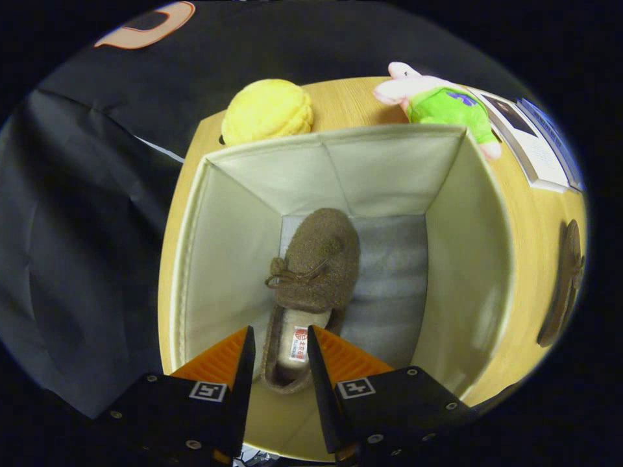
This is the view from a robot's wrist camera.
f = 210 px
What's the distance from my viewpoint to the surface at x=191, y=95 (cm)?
46 centimeters
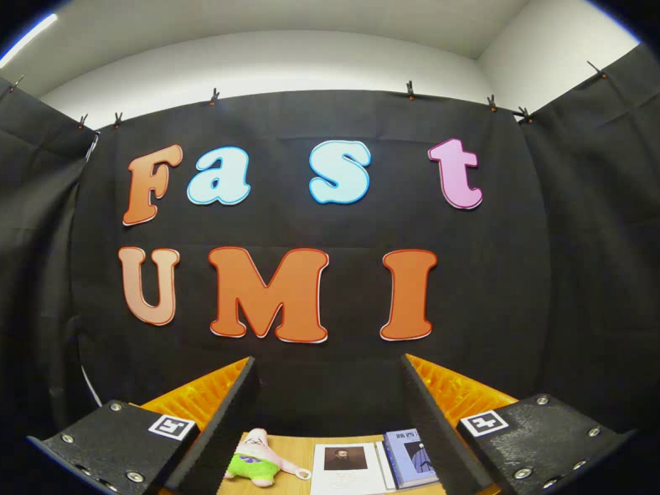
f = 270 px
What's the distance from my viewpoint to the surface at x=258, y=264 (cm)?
81 centimeters
